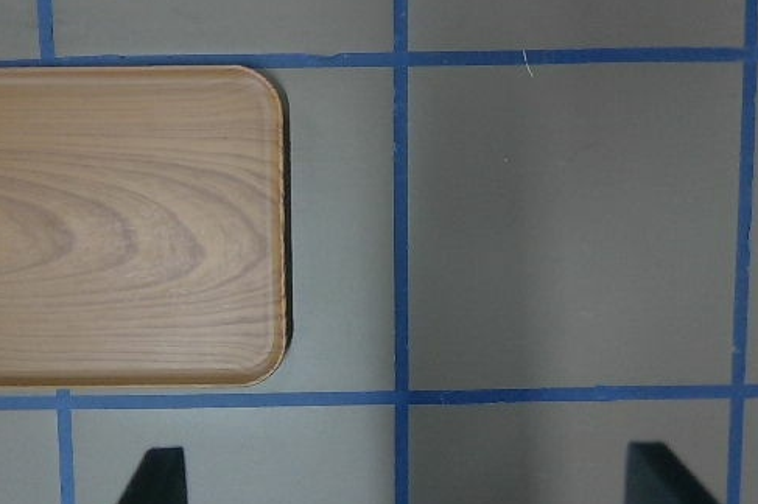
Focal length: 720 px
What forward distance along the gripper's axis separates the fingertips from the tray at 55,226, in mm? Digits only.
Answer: 347
